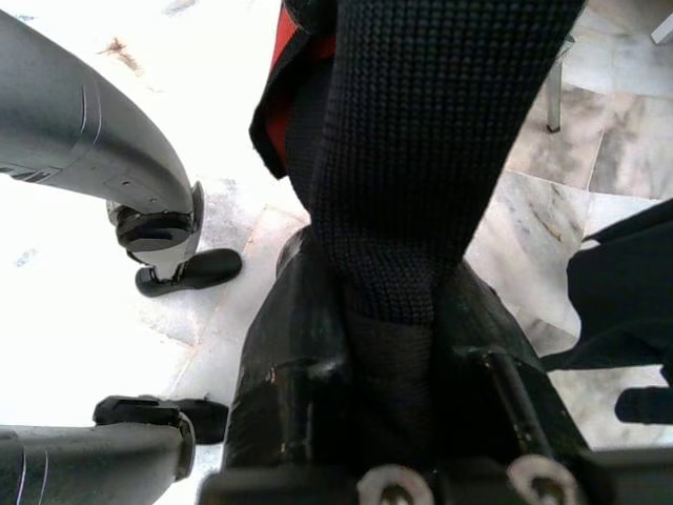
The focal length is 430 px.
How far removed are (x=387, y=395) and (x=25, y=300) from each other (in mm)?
921

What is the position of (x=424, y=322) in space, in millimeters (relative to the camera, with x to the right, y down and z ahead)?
(13, 11, 62)

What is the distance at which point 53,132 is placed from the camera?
0.848ft

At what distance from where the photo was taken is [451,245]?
0.061 metres

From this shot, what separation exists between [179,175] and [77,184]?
0.312ft

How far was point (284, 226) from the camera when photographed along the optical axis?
0.845m

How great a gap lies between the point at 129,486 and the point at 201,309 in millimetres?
476

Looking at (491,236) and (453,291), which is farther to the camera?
(491,236)

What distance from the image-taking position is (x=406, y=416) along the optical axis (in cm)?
6.2

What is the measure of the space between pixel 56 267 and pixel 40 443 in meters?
0.629

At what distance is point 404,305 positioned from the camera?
61 millimetres

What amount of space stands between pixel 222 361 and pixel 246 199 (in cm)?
31.6

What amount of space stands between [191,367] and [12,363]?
1.022ft

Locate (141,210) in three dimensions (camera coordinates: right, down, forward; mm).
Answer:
(-186, -34, 402)

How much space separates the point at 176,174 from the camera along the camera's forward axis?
0.383 m

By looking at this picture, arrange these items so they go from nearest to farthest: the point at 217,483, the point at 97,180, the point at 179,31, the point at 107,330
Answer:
the point at 217,483
the point at 97,180
the point at 107,330
the point at 179,31

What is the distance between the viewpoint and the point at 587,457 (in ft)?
0.201

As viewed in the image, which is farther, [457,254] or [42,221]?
[42,221]

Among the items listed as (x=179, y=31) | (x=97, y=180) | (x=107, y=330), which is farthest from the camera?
(x=179, y=31)

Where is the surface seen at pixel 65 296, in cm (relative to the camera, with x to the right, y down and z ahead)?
(-50.2, 9.1, 78.3)

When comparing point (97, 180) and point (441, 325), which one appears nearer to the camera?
point (441, 325)

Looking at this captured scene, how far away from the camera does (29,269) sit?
793 mm

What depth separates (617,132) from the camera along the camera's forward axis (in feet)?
3.377
